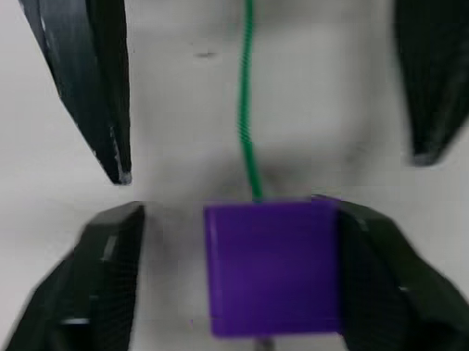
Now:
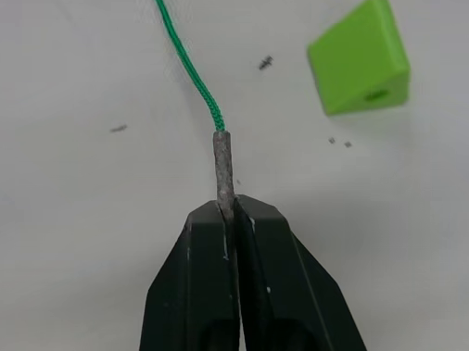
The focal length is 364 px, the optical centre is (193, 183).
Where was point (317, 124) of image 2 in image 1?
hidden
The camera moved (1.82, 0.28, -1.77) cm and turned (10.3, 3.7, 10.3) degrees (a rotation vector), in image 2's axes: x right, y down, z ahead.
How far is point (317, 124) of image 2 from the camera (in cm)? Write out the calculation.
In image 1: hidden, so can't triangulate
Depth ≈ 13.4 cm
